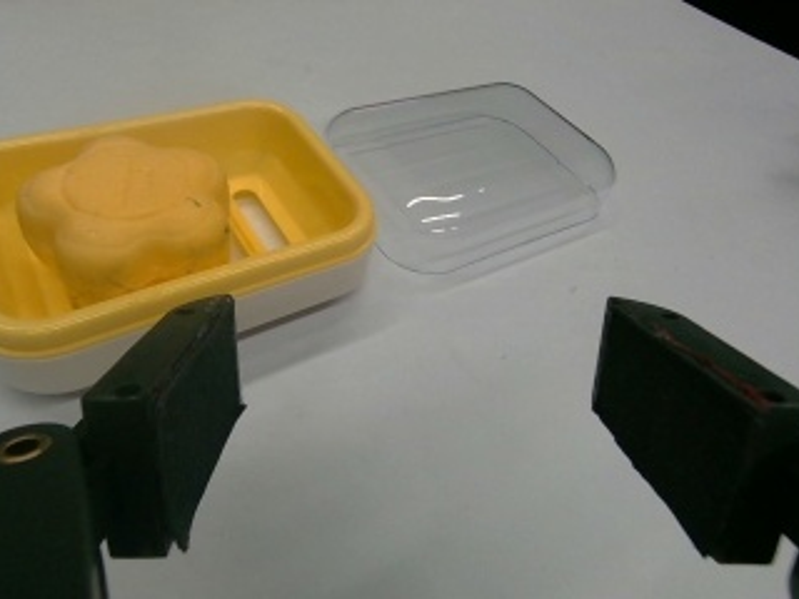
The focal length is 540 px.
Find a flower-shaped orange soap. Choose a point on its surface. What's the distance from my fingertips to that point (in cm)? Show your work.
Where the fingertips would meet: at (413, 330), depth ~ 11.2 cm
Flower-shaped orange soap: at (123, 210), depth ~ 15.9 cm
Forward = object depth - fingertip depth = 15.9 - 11.2 = 4.7 cm
Right of the fingertips ~ -8.1 cm
Down from the fingertips ~ -3.3 cm
Total distance = sqrt(forward**2 + right**2 + down**2) = sqrt(4.7**2 + (-8.1)**2 + (-3.3)**2) = 9.9 cm
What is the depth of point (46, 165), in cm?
19.2
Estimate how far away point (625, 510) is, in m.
0.170
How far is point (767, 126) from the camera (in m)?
0.368
